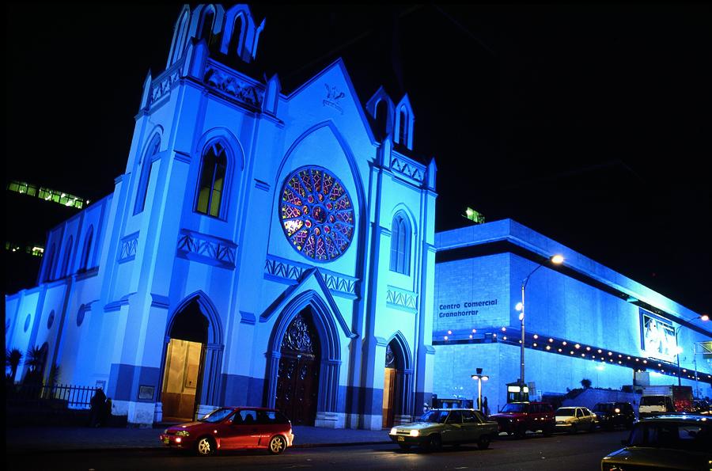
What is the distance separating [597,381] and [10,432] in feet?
171

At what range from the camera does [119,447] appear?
15336 millimetres

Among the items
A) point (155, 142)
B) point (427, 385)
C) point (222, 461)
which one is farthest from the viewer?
point (427, 385)

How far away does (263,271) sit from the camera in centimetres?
2578

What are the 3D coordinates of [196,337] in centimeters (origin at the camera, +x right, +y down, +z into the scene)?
(-667, 427, 2384)

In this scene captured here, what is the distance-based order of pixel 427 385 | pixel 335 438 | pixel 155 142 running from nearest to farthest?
pixel 335 438 → pixel 155 142 → pixel 427 385

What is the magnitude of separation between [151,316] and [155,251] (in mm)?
2569

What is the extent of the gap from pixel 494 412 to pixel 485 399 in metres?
10.1

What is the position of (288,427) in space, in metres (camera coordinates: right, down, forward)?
(-2.10, 5.96, 17.66)

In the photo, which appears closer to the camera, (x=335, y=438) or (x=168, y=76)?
(x=335, y=438)

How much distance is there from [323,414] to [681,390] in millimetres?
32185

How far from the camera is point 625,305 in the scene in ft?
216

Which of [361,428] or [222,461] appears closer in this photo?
[222,461]

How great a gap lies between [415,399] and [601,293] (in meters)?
36.8

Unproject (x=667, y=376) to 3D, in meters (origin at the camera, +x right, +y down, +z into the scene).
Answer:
(40.93, 18.51, 74.94)

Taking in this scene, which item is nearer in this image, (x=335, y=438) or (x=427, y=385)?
(x=335, y=438)

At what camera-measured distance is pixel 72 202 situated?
66250mm

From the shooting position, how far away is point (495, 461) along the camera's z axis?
16391 millimetres

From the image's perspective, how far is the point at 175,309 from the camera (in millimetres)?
22969

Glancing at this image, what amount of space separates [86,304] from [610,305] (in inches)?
2086

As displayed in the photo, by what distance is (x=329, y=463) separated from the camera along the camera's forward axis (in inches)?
566

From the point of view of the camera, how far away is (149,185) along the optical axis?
953 inches

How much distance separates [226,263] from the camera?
2464 centimetres
